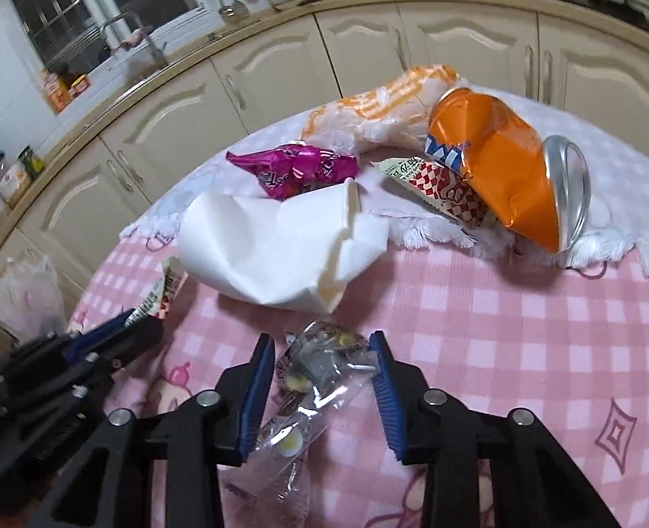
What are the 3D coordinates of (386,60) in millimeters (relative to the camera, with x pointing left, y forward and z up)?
(-201, 802, 655)

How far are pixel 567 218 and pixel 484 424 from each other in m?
0.085

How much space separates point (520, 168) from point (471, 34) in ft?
2.352

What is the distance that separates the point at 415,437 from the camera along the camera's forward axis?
0.066 m

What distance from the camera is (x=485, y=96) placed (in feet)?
0.428

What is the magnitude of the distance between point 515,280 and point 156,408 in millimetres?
199

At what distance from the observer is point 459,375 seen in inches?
4.22

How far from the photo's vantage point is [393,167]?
0.576 ft

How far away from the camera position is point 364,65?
892 mm

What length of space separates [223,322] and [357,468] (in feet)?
0.342

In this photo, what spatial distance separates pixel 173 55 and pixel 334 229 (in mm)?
1517

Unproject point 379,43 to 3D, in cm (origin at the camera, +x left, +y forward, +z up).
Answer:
(-17.7, 76.4, 70.0)

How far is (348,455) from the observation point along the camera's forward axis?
0.332 ft

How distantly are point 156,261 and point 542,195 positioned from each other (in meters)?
0.252

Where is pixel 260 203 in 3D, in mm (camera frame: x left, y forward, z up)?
(34, 157, 32)

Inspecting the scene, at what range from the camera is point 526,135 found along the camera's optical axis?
128 millimetres

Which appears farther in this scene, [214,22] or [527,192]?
[214,22]

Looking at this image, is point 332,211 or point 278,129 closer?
point 332,211

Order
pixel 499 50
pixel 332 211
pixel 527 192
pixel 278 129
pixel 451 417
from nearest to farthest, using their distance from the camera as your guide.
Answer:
pixel 451 417, pixel 527 192, pixel 332 211, pixel 278 129, pixel 499 50

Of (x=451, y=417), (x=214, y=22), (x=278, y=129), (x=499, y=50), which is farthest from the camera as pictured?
(x=214, y=22)

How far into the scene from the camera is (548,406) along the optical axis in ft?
0.279

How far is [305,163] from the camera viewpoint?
17.1 cm

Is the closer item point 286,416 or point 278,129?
point 286,416
